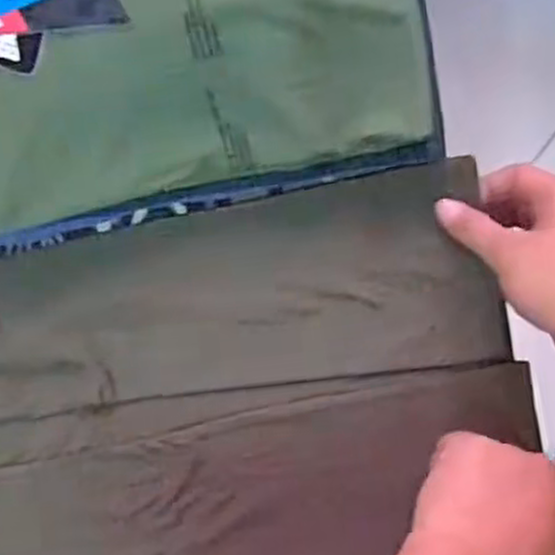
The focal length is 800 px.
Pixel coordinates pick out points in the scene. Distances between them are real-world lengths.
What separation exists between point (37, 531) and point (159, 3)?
0.388 metres

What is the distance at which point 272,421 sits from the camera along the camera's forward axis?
0.579 meters

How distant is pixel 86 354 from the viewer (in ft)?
1.930

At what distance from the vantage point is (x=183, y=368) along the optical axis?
1.917 feet

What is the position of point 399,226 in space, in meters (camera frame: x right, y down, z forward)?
(0.084, -0.034, 0.557)

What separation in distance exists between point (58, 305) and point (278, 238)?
17.1 centimetres

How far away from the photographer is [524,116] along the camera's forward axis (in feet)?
4.986

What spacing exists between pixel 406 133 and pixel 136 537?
34.9 centimetres

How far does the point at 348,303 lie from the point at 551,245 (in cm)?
14.4

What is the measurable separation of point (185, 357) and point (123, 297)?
0.209ft

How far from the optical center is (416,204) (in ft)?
1.812

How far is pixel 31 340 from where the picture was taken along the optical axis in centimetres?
58.9

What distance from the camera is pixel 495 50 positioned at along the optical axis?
1.510 m

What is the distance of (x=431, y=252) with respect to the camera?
55.5 cm

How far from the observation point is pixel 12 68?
1.733 ft

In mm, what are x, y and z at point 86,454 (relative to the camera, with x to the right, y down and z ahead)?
(-144, 134, 586)

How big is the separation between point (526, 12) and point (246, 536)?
3.903ft

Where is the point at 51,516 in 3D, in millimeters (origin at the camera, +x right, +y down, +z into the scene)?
(-172, 182, 589)
